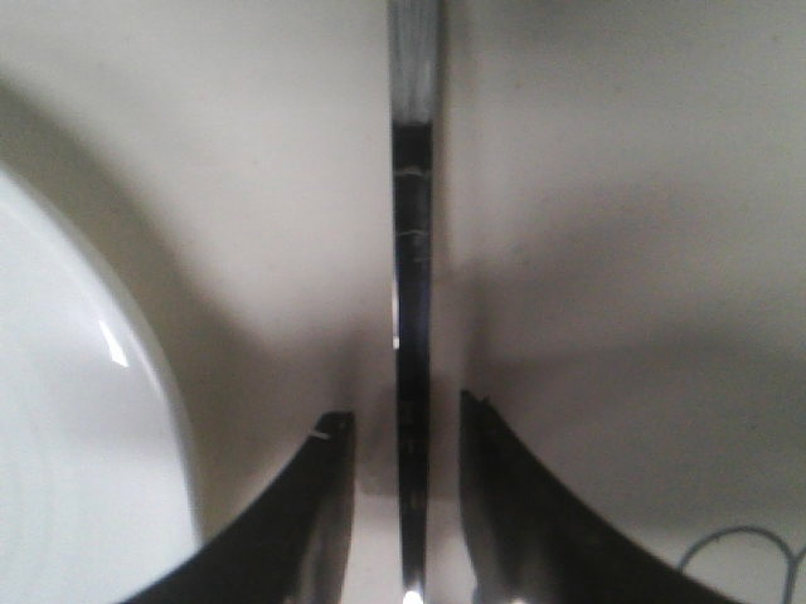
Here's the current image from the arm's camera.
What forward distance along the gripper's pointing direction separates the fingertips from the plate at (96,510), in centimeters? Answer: 1.0 cm
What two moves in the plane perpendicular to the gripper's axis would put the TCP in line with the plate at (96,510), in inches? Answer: left 2.7 in and down 0.8 in
